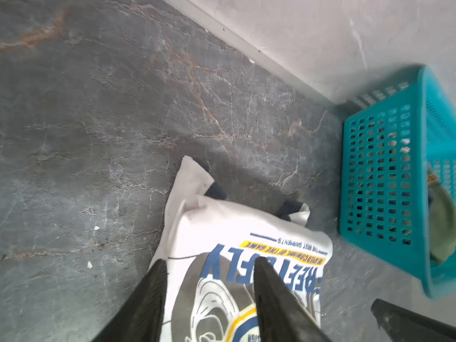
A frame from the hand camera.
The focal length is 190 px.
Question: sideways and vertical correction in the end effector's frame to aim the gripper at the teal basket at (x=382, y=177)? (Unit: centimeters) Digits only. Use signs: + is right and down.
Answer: 23.4, 4.4

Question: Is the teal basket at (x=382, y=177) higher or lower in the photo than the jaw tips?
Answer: higher

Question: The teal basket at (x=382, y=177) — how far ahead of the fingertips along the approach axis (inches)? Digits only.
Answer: 6.3

